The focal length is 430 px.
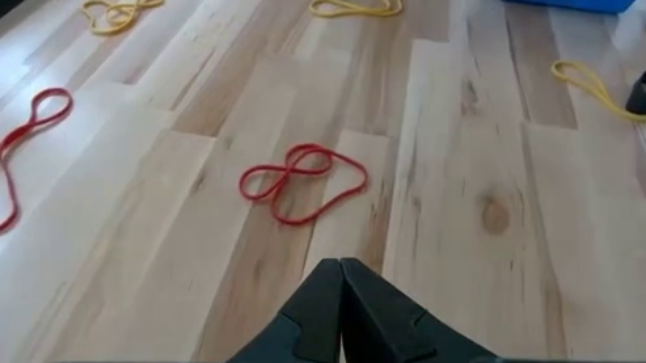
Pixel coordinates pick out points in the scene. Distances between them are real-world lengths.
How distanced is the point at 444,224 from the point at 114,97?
0.896ft

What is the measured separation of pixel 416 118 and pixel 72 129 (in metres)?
0.26

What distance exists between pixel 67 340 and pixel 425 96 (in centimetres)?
30.0

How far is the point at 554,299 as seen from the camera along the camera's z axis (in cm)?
23.5

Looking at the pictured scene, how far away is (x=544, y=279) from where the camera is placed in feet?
0.80

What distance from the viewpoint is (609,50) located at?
408 millimetres

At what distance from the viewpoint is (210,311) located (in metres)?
0.22

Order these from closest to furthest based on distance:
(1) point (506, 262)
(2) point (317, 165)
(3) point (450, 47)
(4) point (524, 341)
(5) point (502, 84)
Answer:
(4) point (524, 341) → (1) point (506, 262) → (2) point (317, 165) → (5) point (502, 84) → (3) point (450, 47)

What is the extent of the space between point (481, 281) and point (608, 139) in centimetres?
17.2

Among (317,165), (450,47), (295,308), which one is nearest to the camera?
(295,308)

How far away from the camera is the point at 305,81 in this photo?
0.36 meters

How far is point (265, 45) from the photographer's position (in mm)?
398

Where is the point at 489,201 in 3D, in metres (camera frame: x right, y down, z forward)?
(0.108, 0.013, 0.281)

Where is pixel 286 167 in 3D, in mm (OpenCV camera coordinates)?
(-26, -10, 294)

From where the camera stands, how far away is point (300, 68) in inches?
14.74

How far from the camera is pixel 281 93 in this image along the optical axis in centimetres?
35.1

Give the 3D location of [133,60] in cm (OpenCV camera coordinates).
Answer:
(-16.9, -10.7, 37.5)

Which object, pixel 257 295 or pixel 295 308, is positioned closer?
pixel 295 308

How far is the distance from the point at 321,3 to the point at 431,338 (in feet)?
1.46

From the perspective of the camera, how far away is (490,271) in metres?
0.25

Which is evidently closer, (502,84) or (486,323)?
(486,323)

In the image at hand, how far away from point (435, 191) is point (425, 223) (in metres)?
0.03
